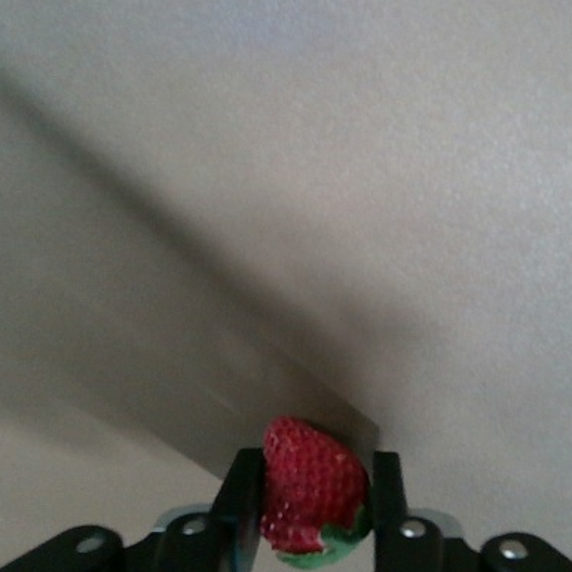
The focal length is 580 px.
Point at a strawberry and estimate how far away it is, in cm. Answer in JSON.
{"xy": [314, 519], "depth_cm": 13.7}
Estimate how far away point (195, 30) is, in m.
0.12
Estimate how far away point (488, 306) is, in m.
0.14
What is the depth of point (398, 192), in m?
0.14
